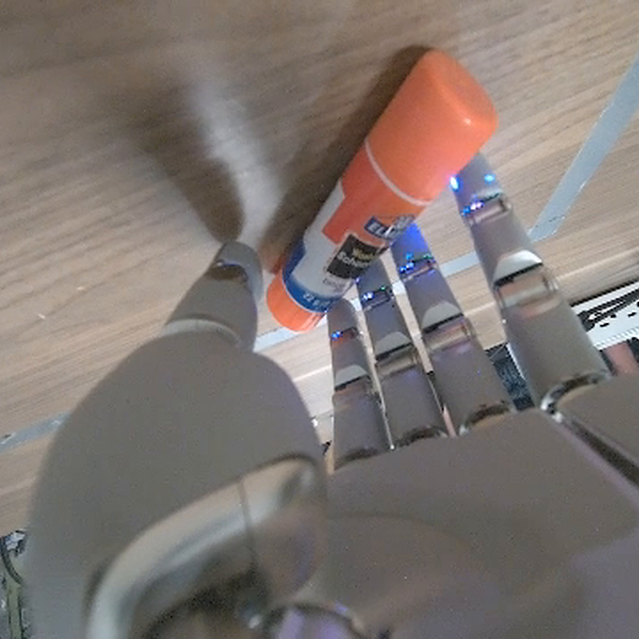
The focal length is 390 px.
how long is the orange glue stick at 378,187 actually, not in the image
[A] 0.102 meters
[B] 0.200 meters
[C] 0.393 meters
[A] 0.102 meters

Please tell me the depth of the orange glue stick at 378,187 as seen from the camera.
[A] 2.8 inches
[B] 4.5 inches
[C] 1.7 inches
[B] 4.5 inches

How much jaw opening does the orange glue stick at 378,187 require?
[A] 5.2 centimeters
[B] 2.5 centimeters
[B] 2.5 centimeters

